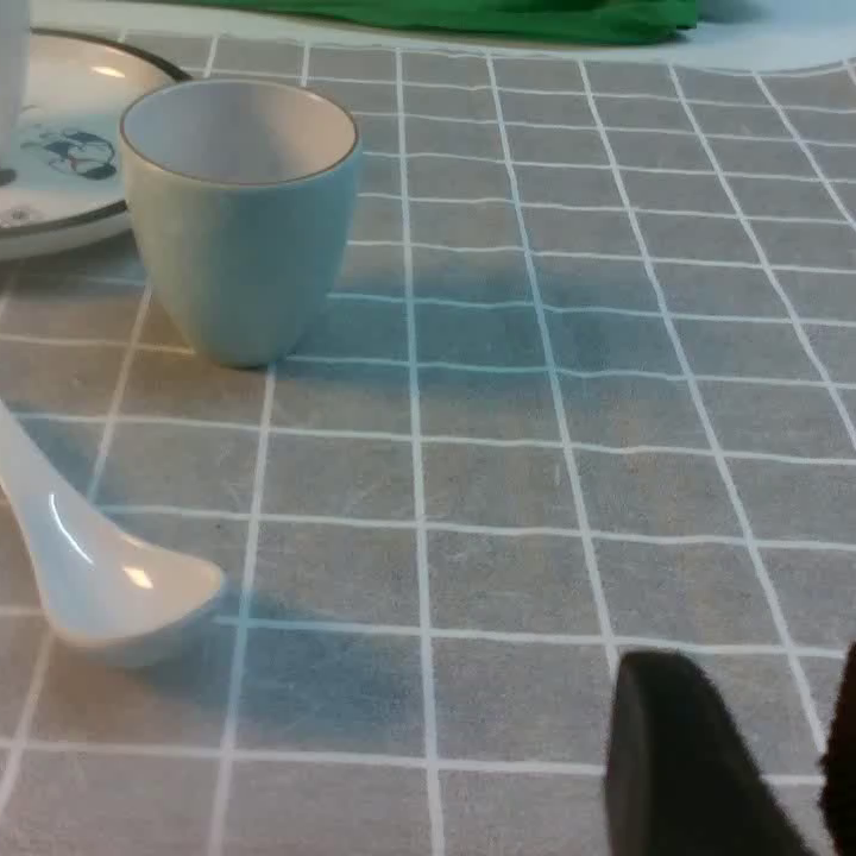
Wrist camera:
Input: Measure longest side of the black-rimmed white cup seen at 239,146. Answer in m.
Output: 0.09 metres
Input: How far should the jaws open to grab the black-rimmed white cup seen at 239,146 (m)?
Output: 0.07 metres
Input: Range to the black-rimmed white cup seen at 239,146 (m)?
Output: 0.36 metres
